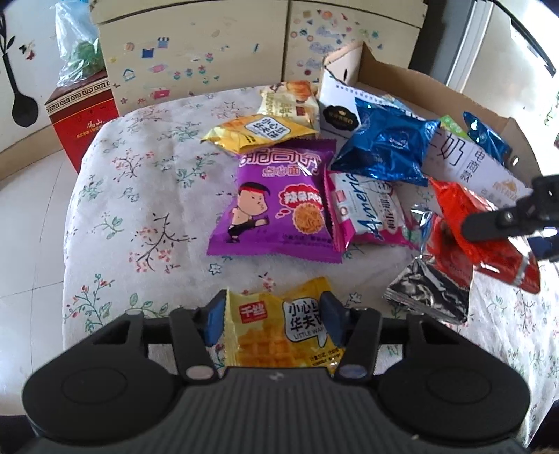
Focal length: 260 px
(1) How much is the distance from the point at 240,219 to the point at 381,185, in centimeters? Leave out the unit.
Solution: 12.2
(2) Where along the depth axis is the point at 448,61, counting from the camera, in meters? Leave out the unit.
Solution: 0.362
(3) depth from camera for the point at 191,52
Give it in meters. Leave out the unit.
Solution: 0.288
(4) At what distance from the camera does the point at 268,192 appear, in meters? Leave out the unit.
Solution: 0.185
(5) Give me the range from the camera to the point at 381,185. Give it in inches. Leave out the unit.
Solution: 8.1
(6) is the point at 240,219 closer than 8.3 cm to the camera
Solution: No.
